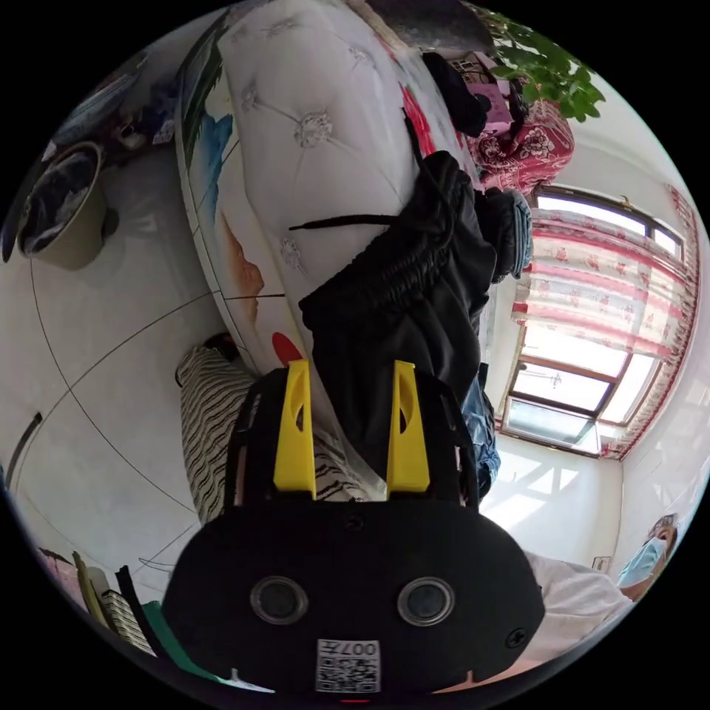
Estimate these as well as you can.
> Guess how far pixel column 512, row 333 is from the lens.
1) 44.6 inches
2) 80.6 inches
2
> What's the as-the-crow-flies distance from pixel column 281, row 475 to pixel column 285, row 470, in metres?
0.003 metres
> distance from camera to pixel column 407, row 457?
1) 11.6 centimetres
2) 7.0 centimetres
2
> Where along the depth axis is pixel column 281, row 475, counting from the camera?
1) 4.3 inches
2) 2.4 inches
2
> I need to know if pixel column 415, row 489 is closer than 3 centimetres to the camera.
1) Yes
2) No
2
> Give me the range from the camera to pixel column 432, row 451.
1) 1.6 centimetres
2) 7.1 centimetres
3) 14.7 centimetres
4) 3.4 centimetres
2
